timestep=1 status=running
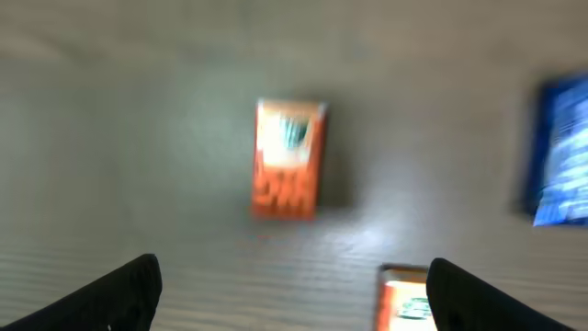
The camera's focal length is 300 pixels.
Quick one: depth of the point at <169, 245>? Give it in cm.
18.7 centimetres.
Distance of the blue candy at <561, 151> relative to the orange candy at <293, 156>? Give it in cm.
13.6 centimetres.
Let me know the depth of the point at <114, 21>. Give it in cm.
17.4 centimetres.
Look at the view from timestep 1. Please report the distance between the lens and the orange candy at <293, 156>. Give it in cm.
16.6 centimetres.
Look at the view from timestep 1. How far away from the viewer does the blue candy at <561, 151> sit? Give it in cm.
15.0 centimetres.
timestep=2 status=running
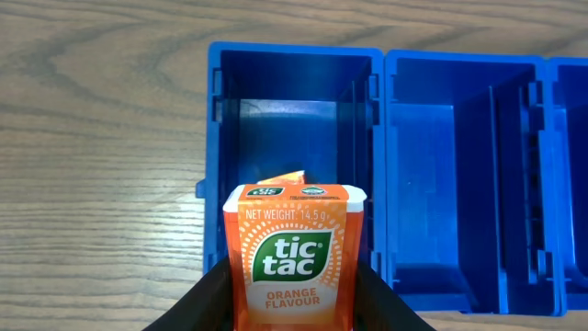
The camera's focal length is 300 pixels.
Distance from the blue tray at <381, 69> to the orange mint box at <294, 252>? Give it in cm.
12.8 centimetres.
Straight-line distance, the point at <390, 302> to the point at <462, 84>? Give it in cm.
19.5 centimetres.
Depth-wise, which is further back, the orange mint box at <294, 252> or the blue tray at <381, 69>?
The blue tray.
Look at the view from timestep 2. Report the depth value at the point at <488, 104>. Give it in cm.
21.4 centimetres.
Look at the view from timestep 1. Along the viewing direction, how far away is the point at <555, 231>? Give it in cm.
17.7 centimetres.
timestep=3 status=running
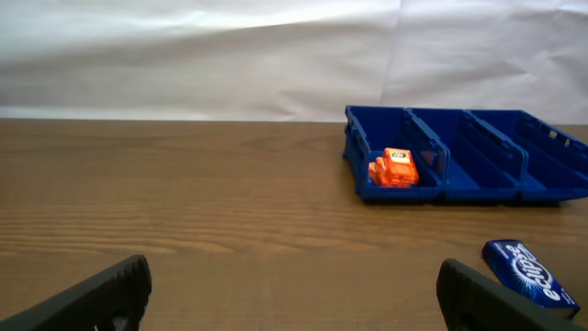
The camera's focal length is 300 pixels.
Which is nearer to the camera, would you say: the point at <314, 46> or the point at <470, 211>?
The point at <470, 211>.
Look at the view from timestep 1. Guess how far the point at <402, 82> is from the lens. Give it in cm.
17.1 centimetres.
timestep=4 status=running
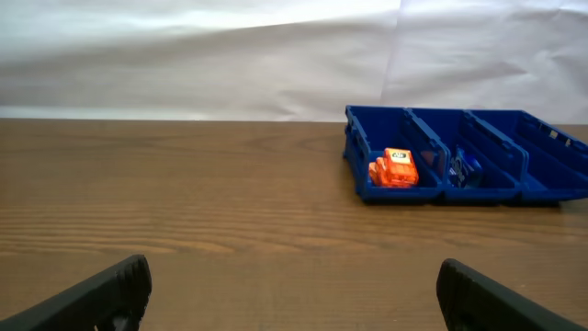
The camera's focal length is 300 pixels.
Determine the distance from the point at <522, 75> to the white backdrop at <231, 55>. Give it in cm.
56.8 centimetres.
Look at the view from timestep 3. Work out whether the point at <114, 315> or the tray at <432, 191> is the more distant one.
The tray at <432, 191>.
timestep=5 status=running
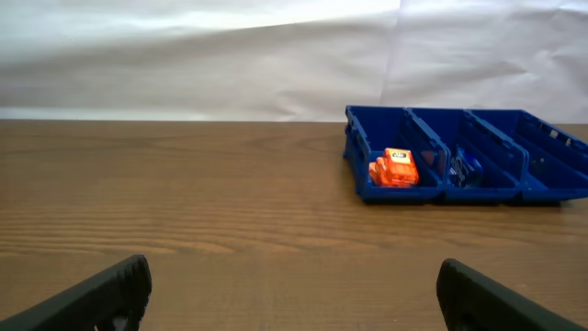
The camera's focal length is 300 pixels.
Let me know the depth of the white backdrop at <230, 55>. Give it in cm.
54.8 centimetres.
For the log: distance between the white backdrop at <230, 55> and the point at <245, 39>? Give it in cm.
4.1 centimetres.
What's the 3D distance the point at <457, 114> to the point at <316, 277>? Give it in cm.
36.7 centimetres.
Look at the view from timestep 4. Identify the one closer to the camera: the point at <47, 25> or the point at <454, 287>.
The point at <454, 287>.
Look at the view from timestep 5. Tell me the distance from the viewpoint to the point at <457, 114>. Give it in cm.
48.4 centimetres.
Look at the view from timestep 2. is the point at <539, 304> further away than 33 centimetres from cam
Nope.
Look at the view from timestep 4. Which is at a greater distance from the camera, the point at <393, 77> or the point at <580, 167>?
The point at <393, 77>.
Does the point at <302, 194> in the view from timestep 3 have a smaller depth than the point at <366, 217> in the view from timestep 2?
Nope.
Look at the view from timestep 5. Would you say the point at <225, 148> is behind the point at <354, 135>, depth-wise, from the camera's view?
Yep.
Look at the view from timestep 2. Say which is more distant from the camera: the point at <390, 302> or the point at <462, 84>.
The point at <462, 84>.
